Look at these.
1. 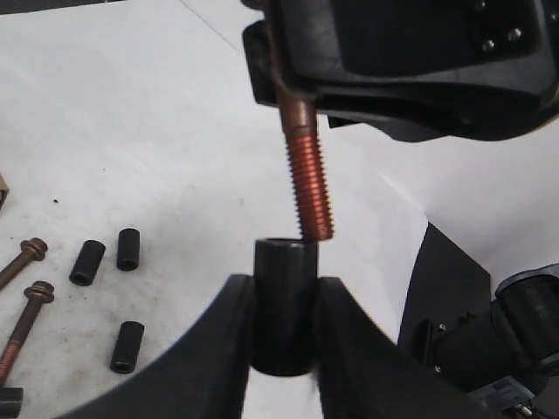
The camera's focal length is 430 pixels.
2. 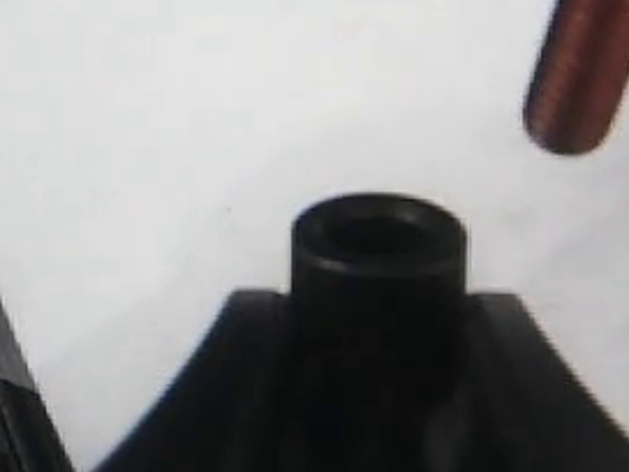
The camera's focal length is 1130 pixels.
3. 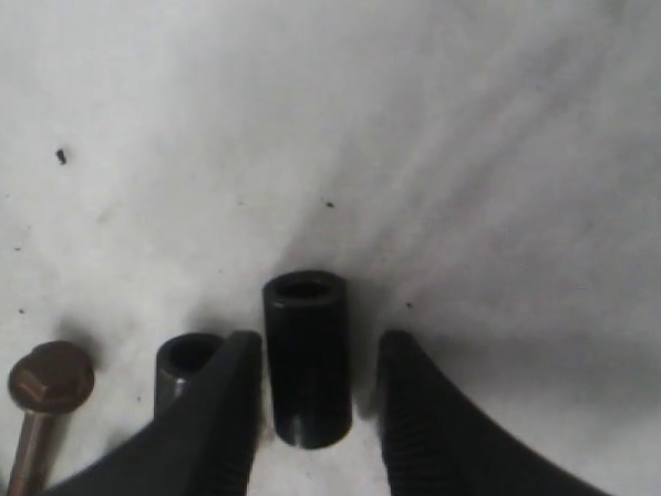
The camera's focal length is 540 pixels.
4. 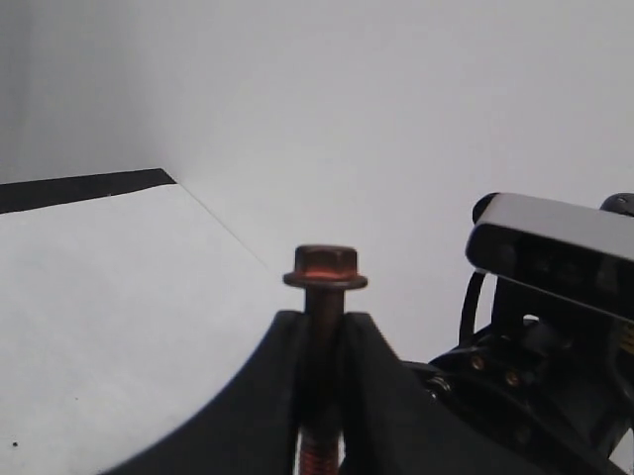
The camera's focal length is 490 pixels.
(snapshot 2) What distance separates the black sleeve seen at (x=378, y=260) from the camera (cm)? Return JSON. {"estimate_cm": 10.7}
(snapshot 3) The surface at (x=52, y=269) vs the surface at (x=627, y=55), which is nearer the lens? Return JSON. {"estimate": "surface at (x=627, y=55)"}
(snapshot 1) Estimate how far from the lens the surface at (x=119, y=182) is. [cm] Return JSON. {"estimate_cm": 42.9}
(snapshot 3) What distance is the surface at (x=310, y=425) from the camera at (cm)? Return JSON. {"estimate_cm": 12.0}
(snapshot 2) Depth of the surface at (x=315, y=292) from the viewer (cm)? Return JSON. {"estimate_cm": 10.9}
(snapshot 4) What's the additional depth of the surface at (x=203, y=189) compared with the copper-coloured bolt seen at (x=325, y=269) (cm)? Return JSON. {"estimate_cm": 70.0}
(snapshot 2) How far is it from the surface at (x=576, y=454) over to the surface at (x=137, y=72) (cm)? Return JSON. {"estimate_cm": 51.5}
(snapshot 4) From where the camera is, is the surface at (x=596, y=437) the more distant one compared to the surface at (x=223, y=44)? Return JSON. {"estimate": false}
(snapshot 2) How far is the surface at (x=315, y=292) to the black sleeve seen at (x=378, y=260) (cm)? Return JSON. {"estimate_cm": 0.7}
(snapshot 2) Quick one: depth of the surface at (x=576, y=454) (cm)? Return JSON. {"estimate_cm": 8.7}
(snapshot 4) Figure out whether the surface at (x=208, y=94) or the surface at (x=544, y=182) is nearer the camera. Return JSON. {"estimate": "surface at (x=544, y=182)"}
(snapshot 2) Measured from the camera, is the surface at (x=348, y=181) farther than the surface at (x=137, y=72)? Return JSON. {"estimate": false}
